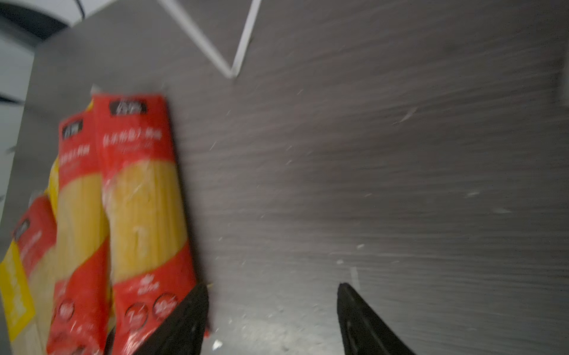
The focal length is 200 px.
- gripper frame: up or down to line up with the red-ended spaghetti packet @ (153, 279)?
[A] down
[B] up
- A
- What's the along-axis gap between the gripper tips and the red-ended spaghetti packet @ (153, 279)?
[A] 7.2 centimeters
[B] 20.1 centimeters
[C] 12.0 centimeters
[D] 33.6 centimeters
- A
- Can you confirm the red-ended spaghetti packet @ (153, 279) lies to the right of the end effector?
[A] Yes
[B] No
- B
